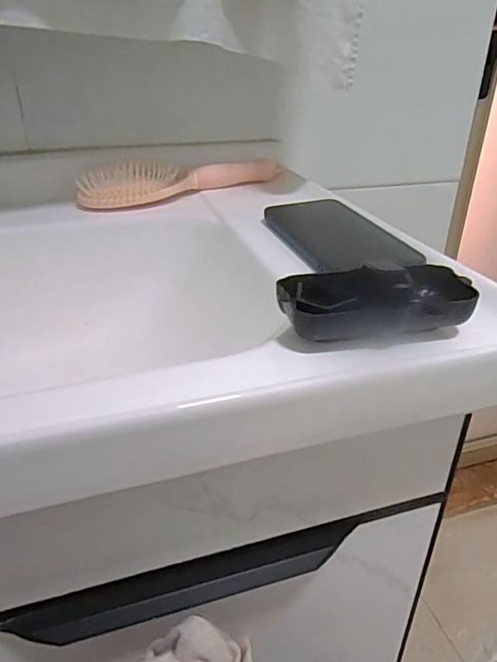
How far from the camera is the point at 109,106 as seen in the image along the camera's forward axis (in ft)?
2.003

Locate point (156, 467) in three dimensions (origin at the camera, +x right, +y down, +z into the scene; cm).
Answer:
(-4.2, 6.3, 22.8)

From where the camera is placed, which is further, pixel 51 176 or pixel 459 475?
pixel 459 475

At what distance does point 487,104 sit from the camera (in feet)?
2.606

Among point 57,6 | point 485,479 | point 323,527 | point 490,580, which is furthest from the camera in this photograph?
point 485,479

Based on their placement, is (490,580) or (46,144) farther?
(490,580)

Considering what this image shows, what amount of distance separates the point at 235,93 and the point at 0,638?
628 millimetres

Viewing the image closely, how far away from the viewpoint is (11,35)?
509 mm

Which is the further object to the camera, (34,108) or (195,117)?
(195,117)

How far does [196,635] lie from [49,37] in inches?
22.90

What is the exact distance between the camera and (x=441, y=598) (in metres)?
0.966

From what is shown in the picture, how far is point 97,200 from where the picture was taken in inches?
20.45

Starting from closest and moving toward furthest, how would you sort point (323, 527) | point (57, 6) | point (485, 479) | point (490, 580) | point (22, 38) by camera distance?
point (323, 527), point (57, 6), point (22, 38), point (490, 580), point (485, 479)

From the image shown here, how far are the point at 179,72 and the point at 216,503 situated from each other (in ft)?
1.801

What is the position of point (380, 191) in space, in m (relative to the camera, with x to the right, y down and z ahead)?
(0.184, -0.195, 0.696)

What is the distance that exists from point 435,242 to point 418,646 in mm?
704

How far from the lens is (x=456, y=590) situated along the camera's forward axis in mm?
977

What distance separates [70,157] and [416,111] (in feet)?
1.469

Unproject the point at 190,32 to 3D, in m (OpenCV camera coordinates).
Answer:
(-0.049, -0.250, 0.417)

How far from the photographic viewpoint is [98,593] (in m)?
0.297

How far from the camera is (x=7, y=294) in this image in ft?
1.644

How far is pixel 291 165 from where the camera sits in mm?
654

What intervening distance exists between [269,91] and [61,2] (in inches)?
12.87
